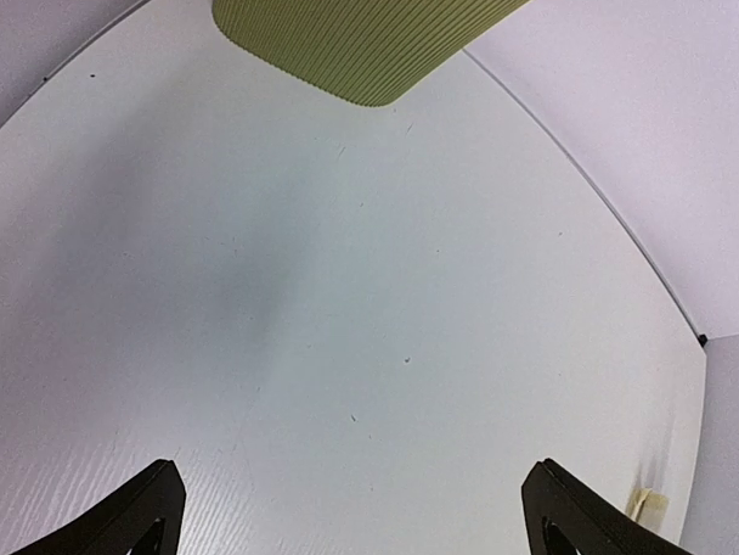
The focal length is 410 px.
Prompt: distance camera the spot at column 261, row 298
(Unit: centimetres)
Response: Approximately 26.3 cm

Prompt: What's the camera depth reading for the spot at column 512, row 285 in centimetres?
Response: Approximately 38.9 cm

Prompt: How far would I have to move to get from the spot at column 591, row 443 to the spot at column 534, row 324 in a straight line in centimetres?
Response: Approximately 17.5 cm

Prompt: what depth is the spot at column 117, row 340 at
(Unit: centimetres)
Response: Approximately 21.1 cm

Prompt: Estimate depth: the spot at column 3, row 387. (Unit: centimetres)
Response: Approximately 16.6 cm

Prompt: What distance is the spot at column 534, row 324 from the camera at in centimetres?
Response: Approximately 39.4 cm

